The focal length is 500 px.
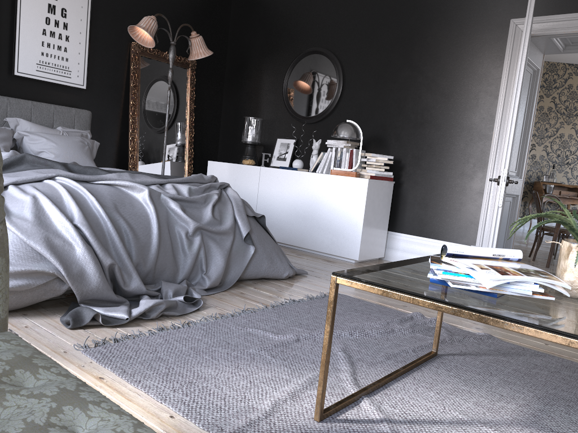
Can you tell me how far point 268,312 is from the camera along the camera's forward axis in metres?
3.13

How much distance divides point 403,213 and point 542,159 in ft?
25.3

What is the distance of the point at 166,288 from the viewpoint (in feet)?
10.2

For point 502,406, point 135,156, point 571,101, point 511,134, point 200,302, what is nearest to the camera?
point 502,406

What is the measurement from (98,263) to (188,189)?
1119 millimetres

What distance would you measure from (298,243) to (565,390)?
11.5 ft

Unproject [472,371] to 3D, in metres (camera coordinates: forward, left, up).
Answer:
(2.49, -0.91, -0.73)

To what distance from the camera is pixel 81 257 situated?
273 cm

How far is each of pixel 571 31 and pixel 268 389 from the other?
428cm

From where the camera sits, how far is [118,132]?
6037 mm

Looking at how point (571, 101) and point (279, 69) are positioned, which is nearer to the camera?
point (279, 69)

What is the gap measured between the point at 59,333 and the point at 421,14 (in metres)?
4.74

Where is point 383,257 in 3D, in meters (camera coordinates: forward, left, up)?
(5.63, -1.06, -0.35)

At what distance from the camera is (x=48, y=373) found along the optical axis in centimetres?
106

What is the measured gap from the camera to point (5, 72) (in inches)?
196

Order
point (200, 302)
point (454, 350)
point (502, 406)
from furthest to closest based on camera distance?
point (200, 302) → point (454, 350) → point (502, 406)

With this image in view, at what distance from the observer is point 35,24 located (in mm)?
5076

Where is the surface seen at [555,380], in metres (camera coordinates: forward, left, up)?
(2.50, -1.33, -0.77)

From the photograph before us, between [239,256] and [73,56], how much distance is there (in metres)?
3.30

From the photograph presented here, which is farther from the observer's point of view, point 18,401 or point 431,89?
point 431,89

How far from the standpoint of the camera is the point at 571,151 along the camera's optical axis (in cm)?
1148

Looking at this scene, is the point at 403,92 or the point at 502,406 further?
the point at 403,92

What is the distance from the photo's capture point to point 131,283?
2.91m
